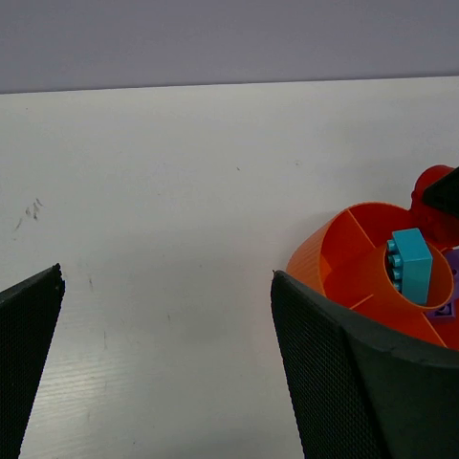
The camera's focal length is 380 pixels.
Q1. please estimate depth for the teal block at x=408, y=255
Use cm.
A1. ~27.3 cm.

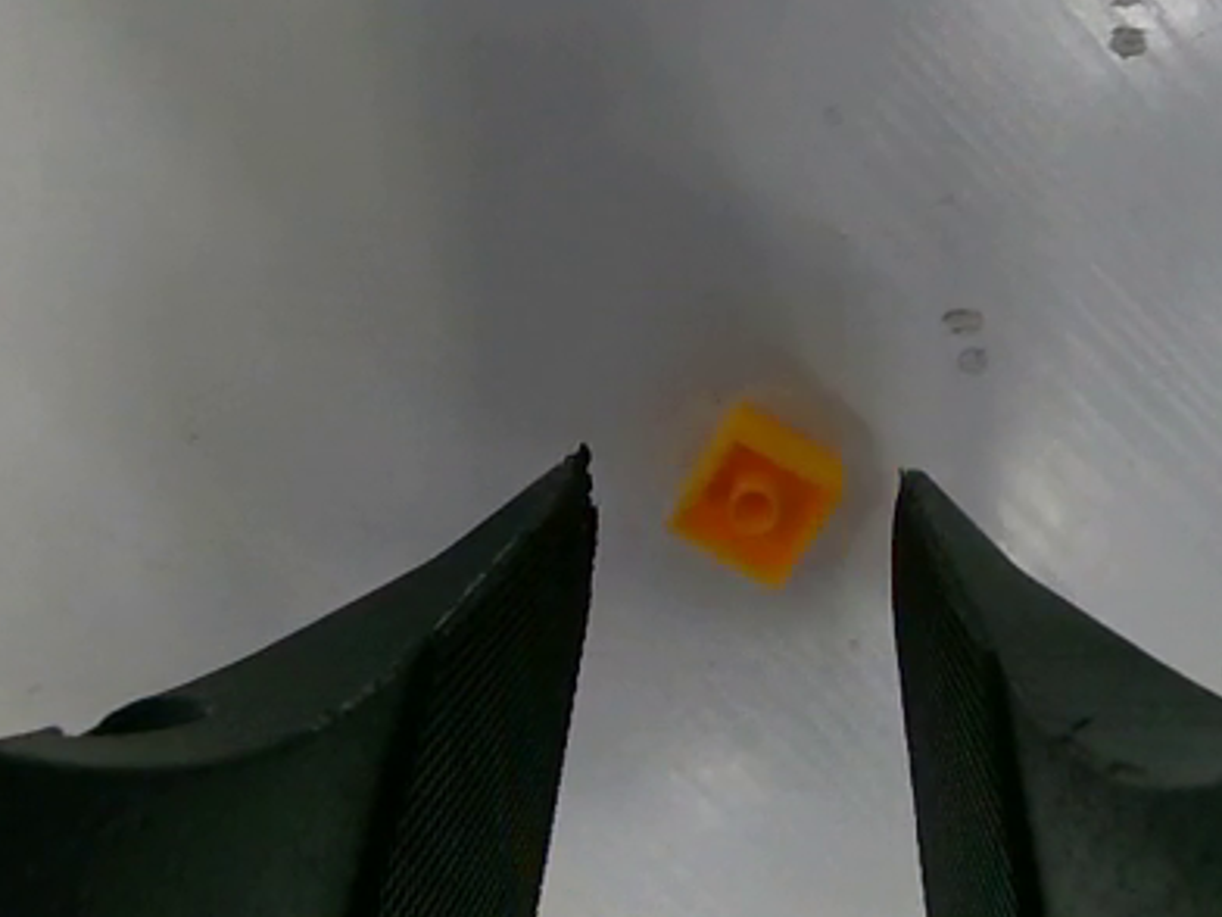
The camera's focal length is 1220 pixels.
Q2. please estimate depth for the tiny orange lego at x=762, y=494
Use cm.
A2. ~15.2 cm.

